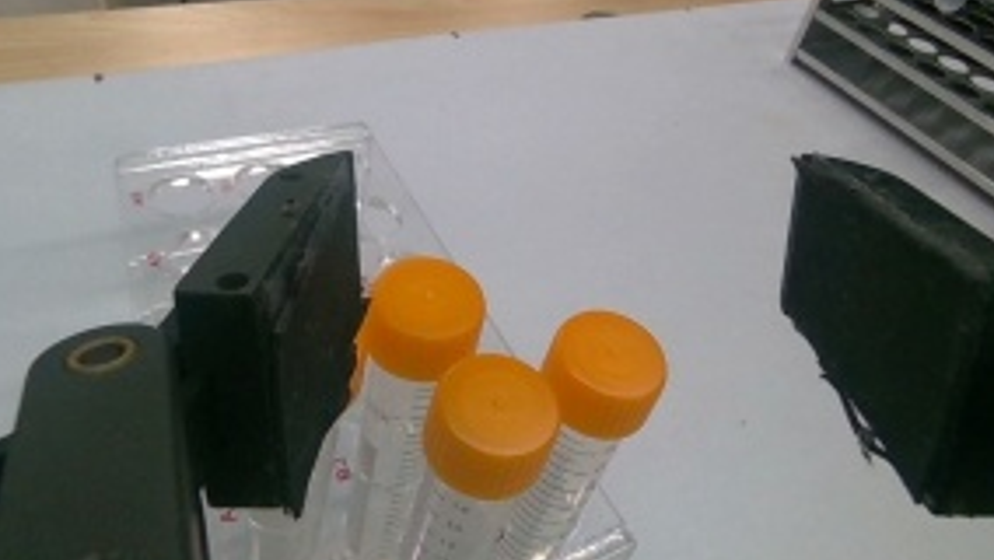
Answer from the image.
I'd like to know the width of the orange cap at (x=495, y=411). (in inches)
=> 0.7
